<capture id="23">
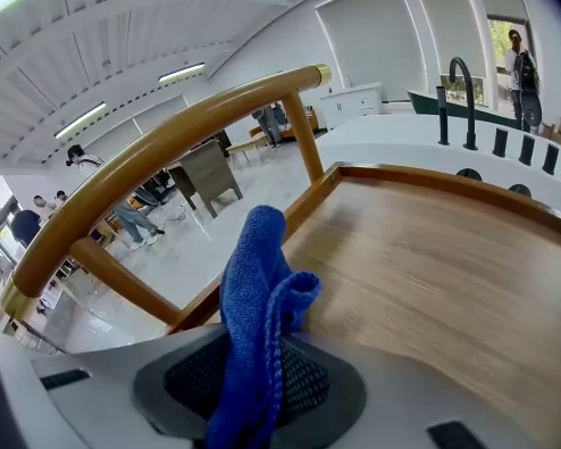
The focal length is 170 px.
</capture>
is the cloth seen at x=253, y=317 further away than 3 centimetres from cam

yes

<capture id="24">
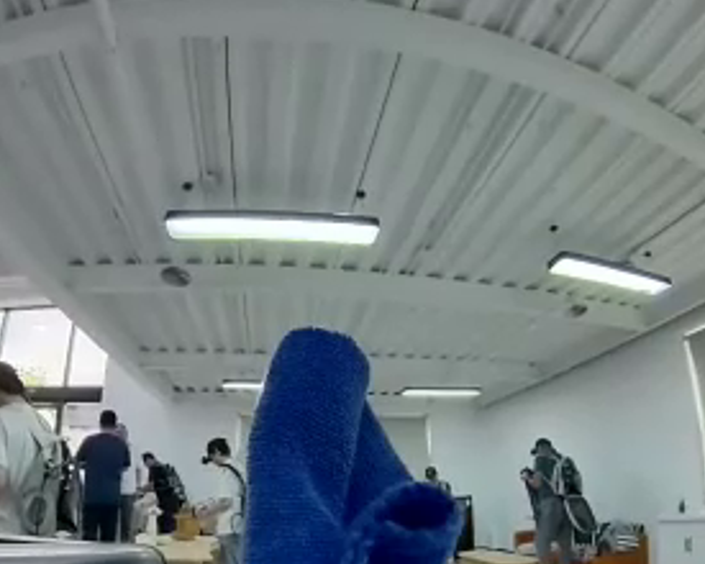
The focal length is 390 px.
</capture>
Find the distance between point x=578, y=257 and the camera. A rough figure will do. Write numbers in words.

two hundred forty-seven centimetres

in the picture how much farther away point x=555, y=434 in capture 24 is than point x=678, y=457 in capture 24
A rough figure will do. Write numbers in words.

one hundred fifty-two centimetres

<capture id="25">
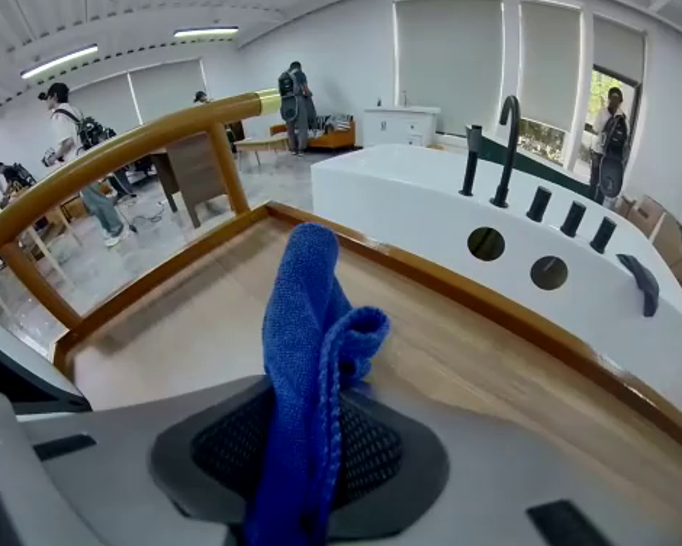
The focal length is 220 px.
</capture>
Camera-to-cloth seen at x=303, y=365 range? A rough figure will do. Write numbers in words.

eight centimetres

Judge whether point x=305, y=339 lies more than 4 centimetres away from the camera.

yes

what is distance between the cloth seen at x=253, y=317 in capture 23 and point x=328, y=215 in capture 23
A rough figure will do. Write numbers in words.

thirteen centimetres

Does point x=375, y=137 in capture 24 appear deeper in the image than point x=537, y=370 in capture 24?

no

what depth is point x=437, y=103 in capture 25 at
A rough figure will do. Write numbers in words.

two hundred sixty-five centimetres

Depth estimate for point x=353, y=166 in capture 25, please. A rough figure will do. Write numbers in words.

eighty centimetres

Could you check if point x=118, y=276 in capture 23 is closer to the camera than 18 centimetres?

yes

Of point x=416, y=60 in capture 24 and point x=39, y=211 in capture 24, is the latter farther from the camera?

yes

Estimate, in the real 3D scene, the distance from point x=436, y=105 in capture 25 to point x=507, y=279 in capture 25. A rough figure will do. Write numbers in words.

three hundred thirty-one centimetres

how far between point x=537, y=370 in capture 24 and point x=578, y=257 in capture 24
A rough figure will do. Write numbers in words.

two hundred ninety centimetres

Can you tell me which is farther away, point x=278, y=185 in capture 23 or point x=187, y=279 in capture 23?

point x=278, y=185 in capture 23

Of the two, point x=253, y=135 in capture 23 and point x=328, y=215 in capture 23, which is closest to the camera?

point x=328, y=215 in capture 23

